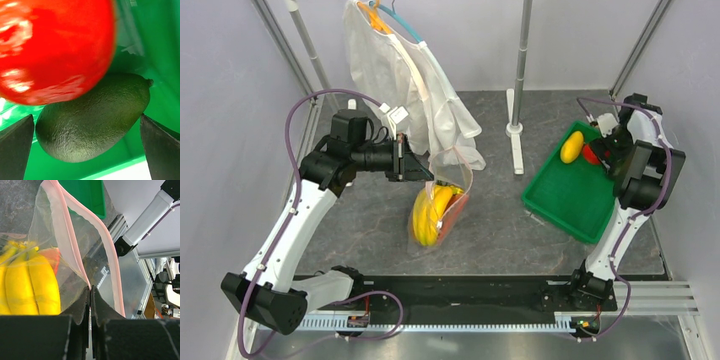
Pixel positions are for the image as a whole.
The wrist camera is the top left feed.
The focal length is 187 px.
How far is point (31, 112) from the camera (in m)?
0.18
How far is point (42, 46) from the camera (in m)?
0.07
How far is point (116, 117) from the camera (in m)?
0.13
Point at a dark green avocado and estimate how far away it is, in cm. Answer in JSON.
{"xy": [97, 122], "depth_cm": 12.5}
